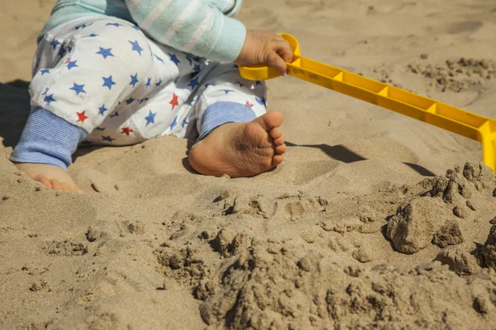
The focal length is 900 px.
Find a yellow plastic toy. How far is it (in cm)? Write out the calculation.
Pixel: (386, 98)
Opposite edges: (240, 68), (495, 138)
Size in the image = sqrt((495 - 240)^2 + (138 - 68)^2) = 264 px
Physical size: about 32.6 cm
Depth = focal length * physical size / size in the image = 900 * 32.6 / 264 = 111.1 cm
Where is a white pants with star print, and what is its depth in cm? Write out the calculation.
Pixel: (131, 83)
Opposite edges: (33, 67), (264, 105)
Size in the image = sqrt((264 - 33)^2 + (105 - 67)^2) = 234 px
Physical size: about 30.2 cm
Depth = focal length * physical size / size in the image = 900 * 30.2 / 234 = 116.2 cm
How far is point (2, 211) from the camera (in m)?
0.980
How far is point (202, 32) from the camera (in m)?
1.171
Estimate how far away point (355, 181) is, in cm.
101.9
